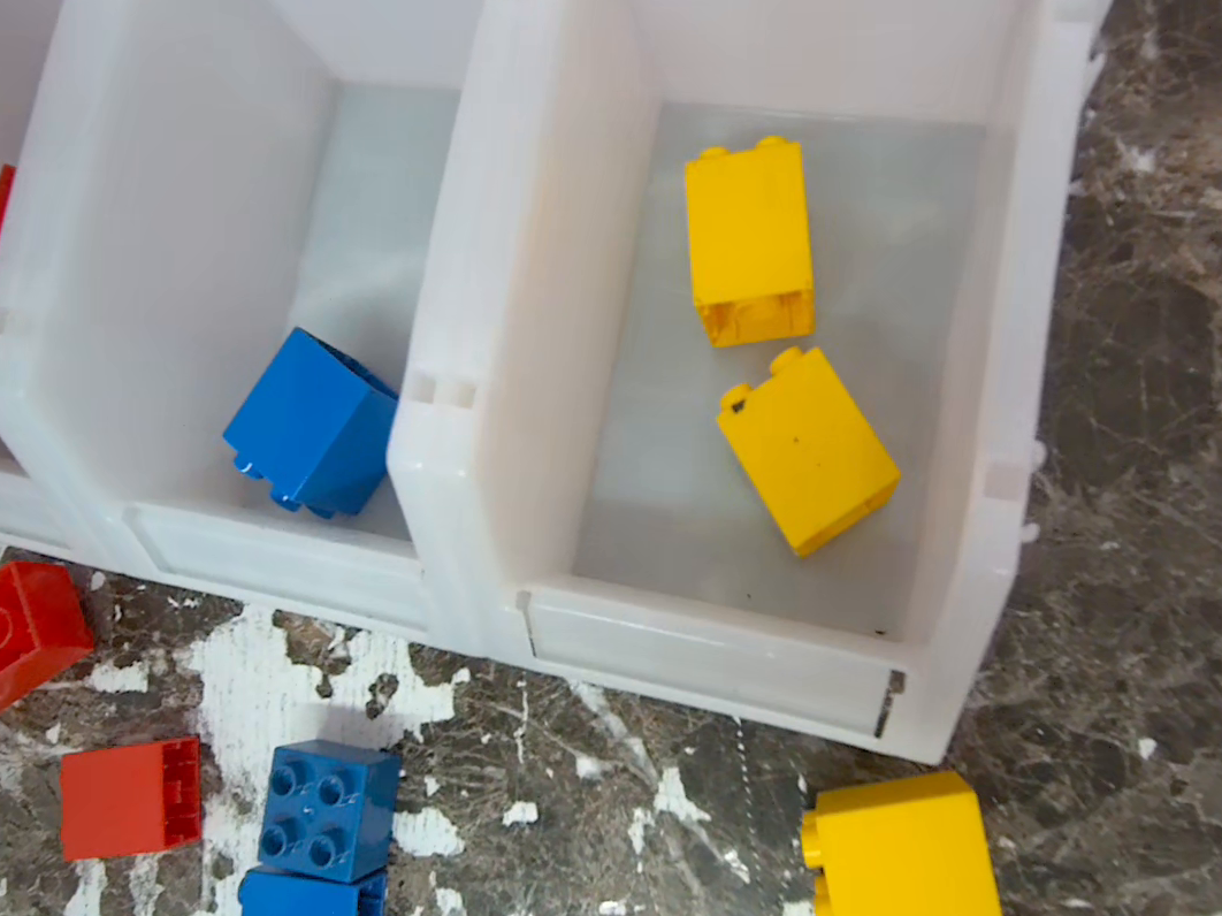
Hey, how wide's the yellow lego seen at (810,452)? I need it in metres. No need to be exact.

0.03 m

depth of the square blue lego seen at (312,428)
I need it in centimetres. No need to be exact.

22 cm

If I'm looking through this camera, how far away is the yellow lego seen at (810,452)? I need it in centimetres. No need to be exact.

20 cm

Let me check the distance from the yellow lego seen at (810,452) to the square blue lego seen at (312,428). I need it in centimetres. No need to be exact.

14 cm

